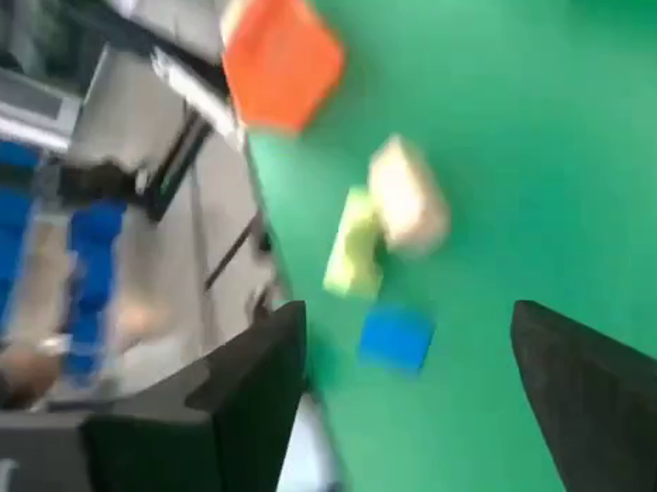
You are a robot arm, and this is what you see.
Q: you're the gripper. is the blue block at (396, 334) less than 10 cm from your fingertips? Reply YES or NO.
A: NO.
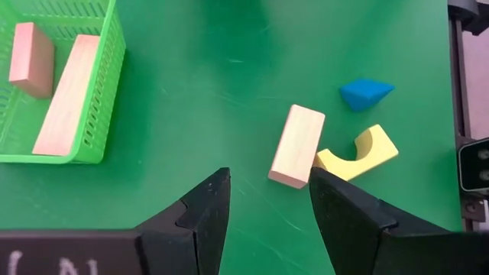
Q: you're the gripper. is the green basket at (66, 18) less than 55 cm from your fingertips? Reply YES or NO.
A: YES.
